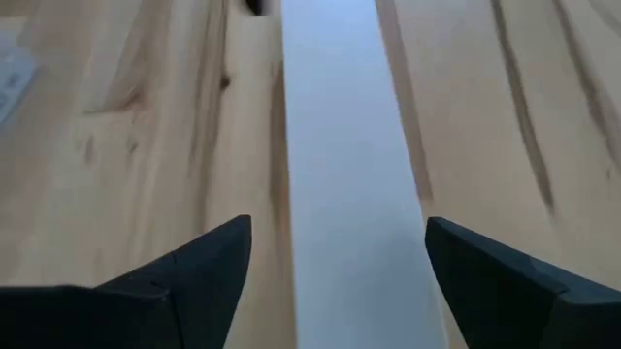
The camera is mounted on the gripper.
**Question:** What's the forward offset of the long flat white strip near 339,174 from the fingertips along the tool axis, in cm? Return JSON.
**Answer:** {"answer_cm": 4.0}

